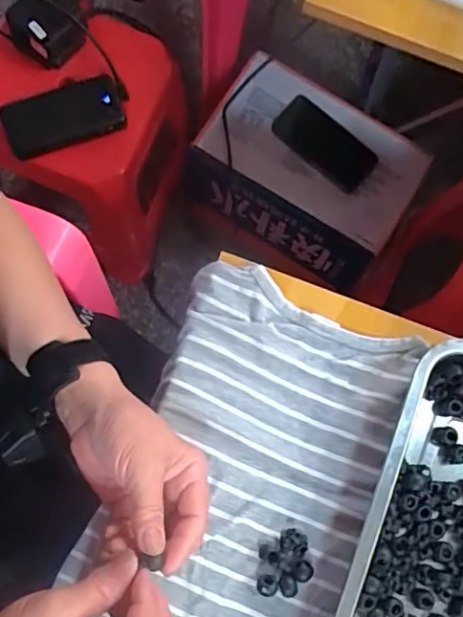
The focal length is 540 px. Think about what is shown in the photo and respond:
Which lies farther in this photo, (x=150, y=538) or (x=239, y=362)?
(x=239, y=362)

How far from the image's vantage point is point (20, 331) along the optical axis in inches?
15.23

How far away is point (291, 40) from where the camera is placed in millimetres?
1222

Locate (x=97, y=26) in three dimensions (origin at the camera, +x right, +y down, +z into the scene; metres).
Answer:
(-0.180, -0.365, 0.789)

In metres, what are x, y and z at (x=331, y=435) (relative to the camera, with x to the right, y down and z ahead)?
(0.079, 0.103, 0.418)

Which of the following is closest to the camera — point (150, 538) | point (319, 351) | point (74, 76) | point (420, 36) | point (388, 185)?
point (150, 538)

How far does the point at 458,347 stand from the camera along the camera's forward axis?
1.328ft

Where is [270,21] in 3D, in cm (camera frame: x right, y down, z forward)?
(7.9, -57.8, 123.4)

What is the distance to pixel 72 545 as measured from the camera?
41.6 cm

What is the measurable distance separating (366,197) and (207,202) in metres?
0.26

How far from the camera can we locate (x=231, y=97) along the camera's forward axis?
89.7 cm

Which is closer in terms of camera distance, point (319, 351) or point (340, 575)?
point (340, 575)

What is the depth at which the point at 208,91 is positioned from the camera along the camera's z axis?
1.08 m

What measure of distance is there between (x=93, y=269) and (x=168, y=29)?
2.601 feet

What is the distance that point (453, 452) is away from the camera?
409 millimetres

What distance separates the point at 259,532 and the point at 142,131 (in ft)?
1.93

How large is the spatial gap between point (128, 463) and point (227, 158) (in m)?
0.62

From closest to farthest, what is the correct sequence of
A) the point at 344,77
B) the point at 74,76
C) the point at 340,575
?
the point at 340,575 → the point at 74,76 → the point at 344,77

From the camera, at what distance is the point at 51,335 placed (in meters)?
0.39

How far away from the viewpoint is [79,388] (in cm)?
37.1

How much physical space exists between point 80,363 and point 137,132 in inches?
19.31

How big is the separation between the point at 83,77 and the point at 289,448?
61.4 centimetres
